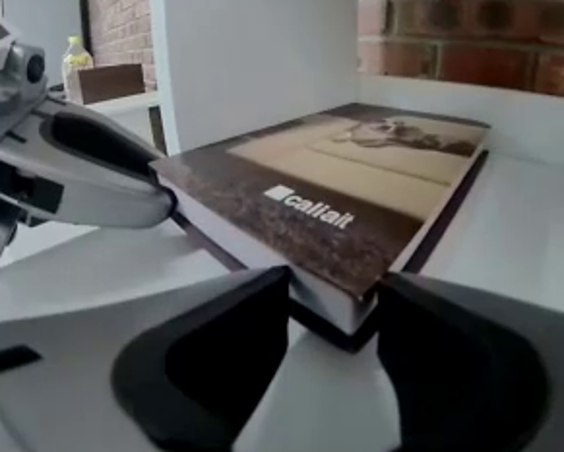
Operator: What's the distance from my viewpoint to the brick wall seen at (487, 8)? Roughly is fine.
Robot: Approximately 216 mm
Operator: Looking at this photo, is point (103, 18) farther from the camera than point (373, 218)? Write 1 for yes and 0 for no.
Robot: 1
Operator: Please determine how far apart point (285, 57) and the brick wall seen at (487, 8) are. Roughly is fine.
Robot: Approximately 249 mm
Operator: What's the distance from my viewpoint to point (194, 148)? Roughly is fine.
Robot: Approximately 207 mm
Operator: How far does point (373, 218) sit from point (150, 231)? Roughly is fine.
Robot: Approximately 145 mm
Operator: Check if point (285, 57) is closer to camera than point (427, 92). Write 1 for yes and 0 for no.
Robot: 1
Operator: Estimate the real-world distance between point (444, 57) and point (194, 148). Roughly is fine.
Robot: Approximately 313 mm
